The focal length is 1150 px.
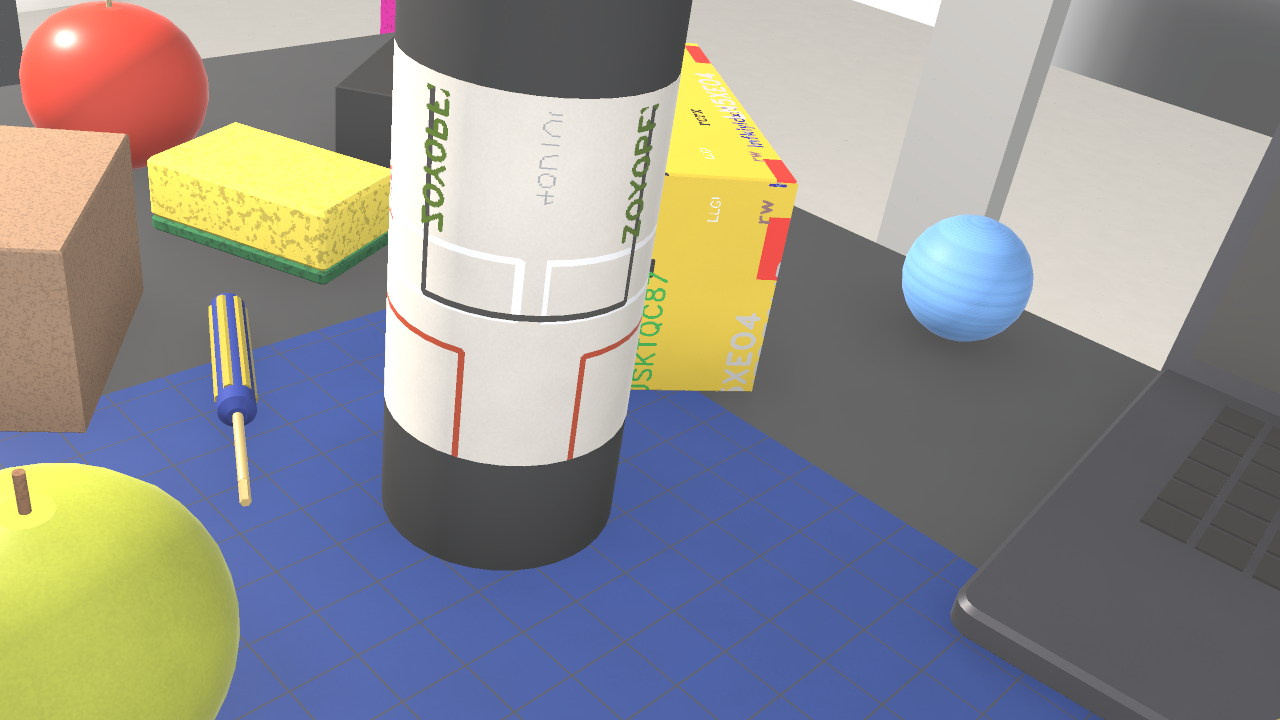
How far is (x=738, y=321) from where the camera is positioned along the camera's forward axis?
440 mm

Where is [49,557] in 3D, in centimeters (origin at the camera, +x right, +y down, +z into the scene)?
(-11.8, 4.0, 23.0)

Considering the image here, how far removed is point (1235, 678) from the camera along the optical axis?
339 mm

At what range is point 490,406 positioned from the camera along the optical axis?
0.320 metres

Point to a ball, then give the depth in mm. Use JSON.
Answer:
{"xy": [967, 278], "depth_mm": 490}

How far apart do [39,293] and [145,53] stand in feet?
0.679

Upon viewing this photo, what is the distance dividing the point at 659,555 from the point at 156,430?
0.571ft

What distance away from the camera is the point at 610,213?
0.299 metres

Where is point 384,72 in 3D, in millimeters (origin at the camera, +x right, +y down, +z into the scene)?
(-131, -148, 592)

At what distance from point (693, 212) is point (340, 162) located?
0.189 m

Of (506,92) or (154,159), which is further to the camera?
(154,159)

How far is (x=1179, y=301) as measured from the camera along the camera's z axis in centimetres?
286.5

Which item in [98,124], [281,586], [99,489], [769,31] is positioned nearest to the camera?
[99,489]

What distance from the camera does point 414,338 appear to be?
32.1 centimetres

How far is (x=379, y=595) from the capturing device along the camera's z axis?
0.336 m

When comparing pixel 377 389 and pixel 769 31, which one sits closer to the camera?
pixel 377 389

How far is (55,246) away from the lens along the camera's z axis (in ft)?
1.140

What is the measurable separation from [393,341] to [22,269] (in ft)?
0.386
